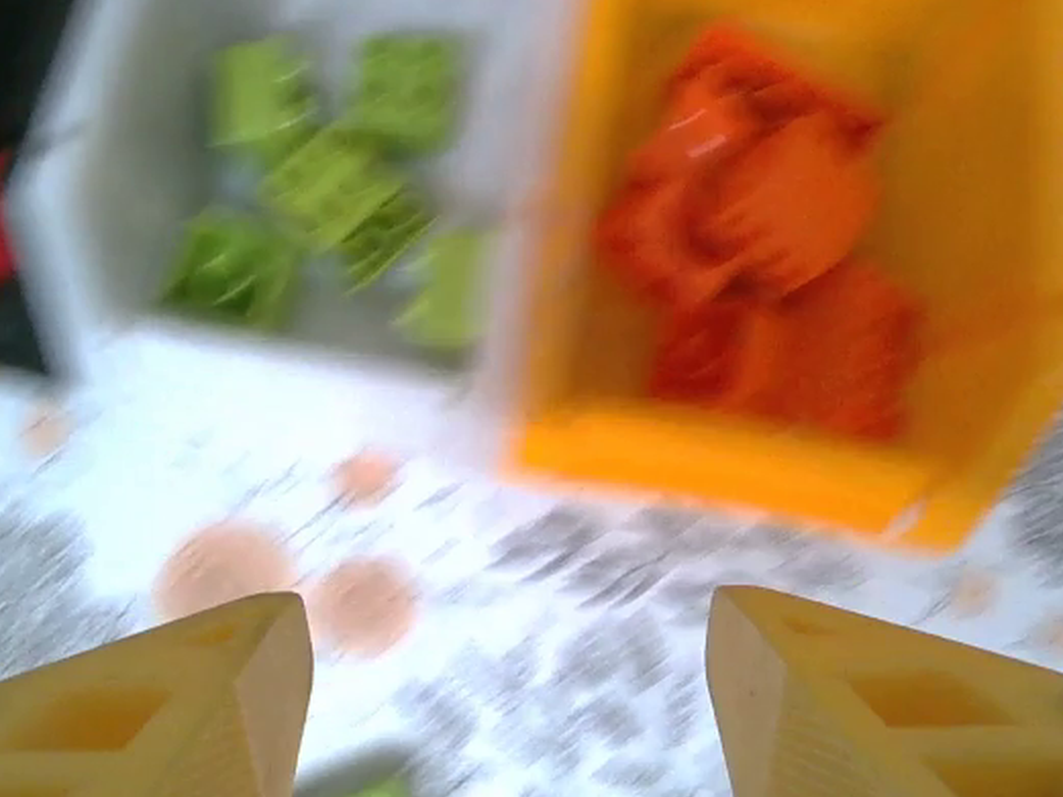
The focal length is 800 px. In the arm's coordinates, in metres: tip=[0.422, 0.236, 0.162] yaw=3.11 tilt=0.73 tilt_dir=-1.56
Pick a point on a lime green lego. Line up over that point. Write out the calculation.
Lime green lego: at (237, 268)
Where the gripper would land: (527, 585)
Offset right in the image ≈ -0.083 m
Offset up in the image ≈ 0.091 m
Image right, in the arm's axes = (cos(yaw), sin(yaw)) = (cos(3.11), sin(3.11)) = (-1.000, 0.032)
Image up, in the arm's axes = (-sin(yaw), cos(yaw)) = (-0.032, -1.000)
Move = offset right × image right + offset up × image up = -0.083 × (-1.000, 0.032) + 0.091 × (-0.032, -1.000) = (0.080, -0.094) m
Target = tip + move = (0.422, 0.236) + (0.080, -0.094) = (0.502, 0.142) m
Length of the move = √(0.080² + (-0.094)²) = 0.123 m
Already lined up (within 0.02 m)? 0.123 ≥ 0.02, so no
